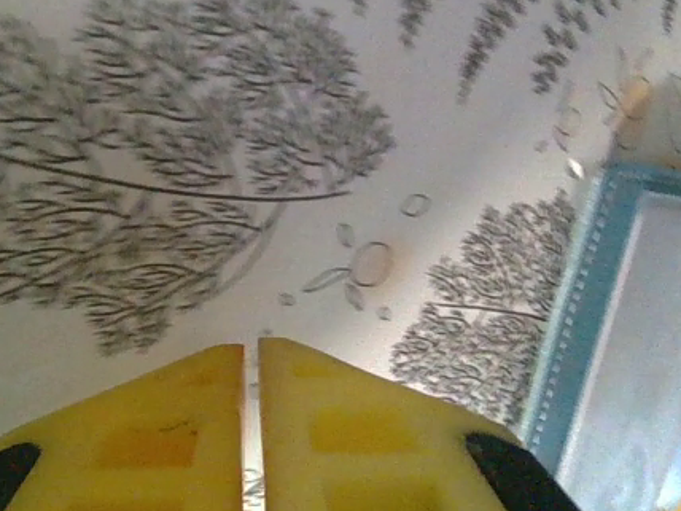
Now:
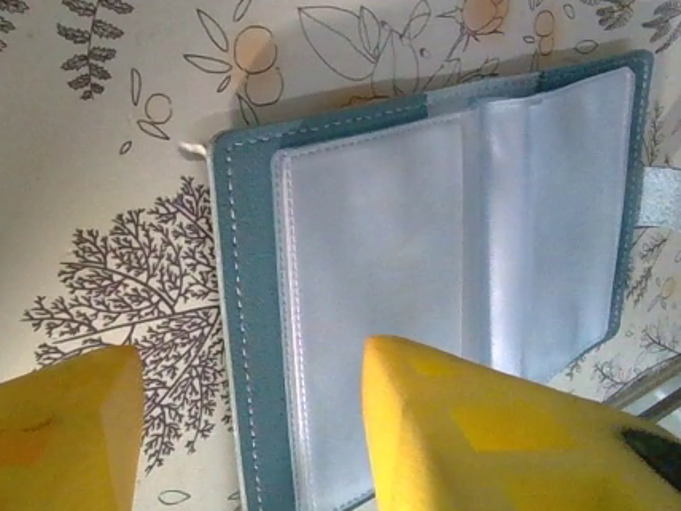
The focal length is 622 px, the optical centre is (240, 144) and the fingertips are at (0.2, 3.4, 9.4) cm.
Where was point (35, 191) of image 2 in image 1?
[480, 159]
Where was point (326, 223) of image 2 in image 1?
[650, 269]
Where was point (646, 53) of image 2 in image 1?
out of view
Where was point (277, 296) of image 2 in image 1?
[598, 323]
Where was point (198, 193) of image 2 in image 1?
[561, 207]
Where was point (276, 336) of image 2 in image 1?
[584, 361]
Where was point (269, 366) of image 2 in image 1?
[567, 388]
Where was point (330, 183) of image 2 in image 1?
[664, 233]
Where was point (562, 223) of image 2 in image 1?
out of view
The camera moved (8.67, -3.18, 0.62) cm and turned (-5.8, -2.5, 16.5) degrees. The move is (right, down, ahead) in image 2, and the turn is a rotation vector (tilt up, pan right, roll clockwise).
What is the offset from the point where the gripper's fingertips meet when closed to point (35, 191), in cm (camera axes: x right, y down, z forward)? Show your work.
Same point in image 1: (480, 159)
Lens distortion: small
Corrected for the turn = (480, 159) rotated by (5.8, 2.5, -16.5) degrees = (499, 22)
Disparity in x = 499 - 35 = 464 px
Pixels from centre = 499 - 240 = 259 px
Depth = (focal length · move right - pixels from centre · move ahead) / disparity = (622 · 8.67 - 259 · 0.62) / 464 = (5392.74 - 160.58) / 464 = 5232.16 / 464 = 11.3 cm
Right of the camera = (x - centre x) · depth / focal length = (35 - 240) · 11.3 / 622 = -3.7 cm
Down from the camera = (y - centre y) · depth / focal length = (191 - 144) · 11.3 / 622 = 0.9 cm
Offset = (right, down, depth) - fingertips = (-3.7, 0.9, 11.3) - (0.2, 3.4, 9.4) = (-3.9, -2.5, 1.9) cm
Between the fingers? no
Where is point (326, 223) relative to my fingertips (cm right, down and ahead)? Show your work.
Same point in image 1: (650, 269)
Lens distortion: small
Corrected for the turn = (650, 269) rotated by (5.8, 2.5, -16.5) degrees = (698, 80)
Disparity in x = 698 - 326 = 372 px
Pixels from centre = 698 - 240 = 458 px
Depth = (focal length · move right - pixels from centre · move ahead) / disparity = (622 · 8.67 - 458 · 0.62) / 372 = (5392.74 - 283.96) / 372 = 5108.78 / 372 = 13.7 cm
Right of the camera = (x - centre x) · depth / focal length = (326 - 240) · 13.7 / 622 = 1.9 cm
Down from the camera = (y - centre y) · depth / focal length = (223 - 144) · 13.7 / 622 = 1.7 cm
Offset = (right, down, depth) - fingertips = (1.9, 1.7, 13.7) - (0.2, 3.4, 9.4) = (1.7, -1.7, 4.3) cm
Between the fingers? no
